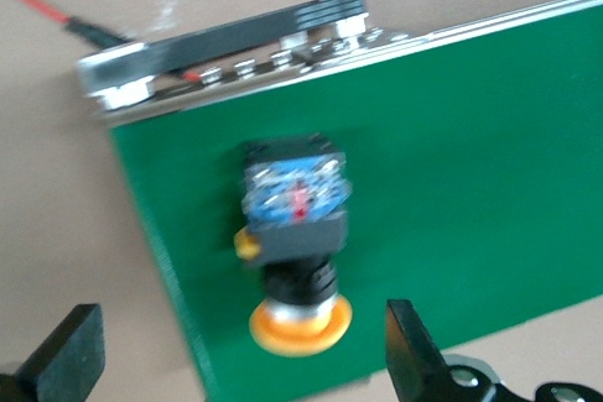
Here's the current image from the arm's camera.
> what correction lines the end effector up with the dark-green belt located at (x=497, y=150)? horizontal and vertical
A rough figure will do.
Shift it 0.11m right and 0.05m up.
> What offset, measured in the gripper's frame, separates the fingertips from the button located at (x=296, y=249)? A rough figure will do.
It's 0.02m right, 0.02m up and 0.02m forward.
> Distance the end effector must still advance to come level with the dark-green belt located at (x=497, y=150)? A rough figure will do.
Still 0.05m.
